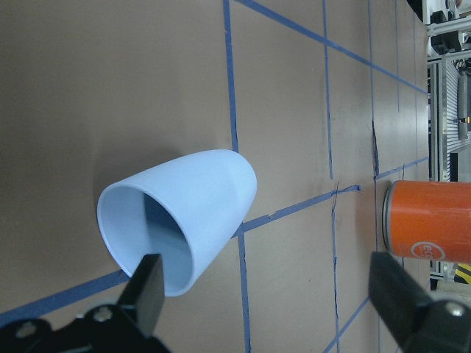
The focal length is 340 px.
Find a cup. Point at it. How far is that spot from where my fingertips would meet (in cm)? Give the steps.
Where the fingertips would meet: at (266, 258), depth ≈ 15.9 cm
Cup: at (179, 209), depth ≈ 19.0 cm
Ahead = object depth - fingertip depth = 19.0 - 15.9 = 3.1 cm
Right of the fingertips ≈ -4.6 cm
Down from the fingertips ≈ -1.9 cm
Total distance = sqrt(ahead^2 + right^2 + down^2) = sqrt(3.1^2 + (-4.6)^2 + (-1.9)^2) = 5.9 cm
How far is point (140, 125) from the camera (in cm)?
25.6
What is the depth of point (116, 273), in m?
0.241
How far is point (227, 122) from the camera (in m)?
0.338
